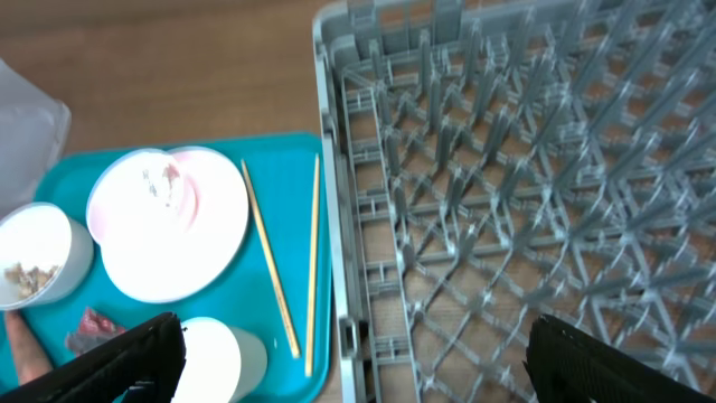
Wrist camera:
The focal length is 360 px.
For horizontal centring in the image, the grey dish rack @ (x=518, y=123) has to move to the left.
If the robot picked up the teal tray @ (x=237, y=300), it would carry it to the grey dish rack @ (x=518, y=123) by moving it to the right in the frame.
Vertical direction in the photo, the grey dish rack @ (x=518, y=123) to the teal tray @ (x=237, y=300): down.
